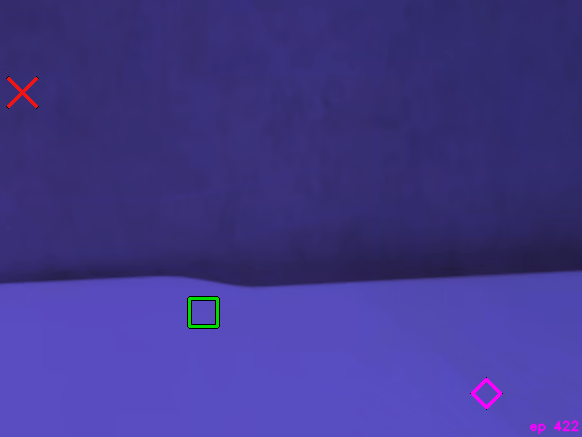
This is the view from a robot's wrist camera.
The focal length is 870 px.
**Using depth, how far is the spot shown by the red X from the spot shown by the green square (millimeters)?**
They're about 166 millimetres apart.

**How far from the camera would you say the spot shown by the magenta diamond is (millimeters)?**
About 445 millimetres.

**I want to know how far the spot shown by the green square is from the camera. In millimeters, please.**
Estimated at 511 millimetres.

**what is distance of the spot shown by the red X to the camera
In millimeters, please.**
It's roughly 506 millimetres from the lens.

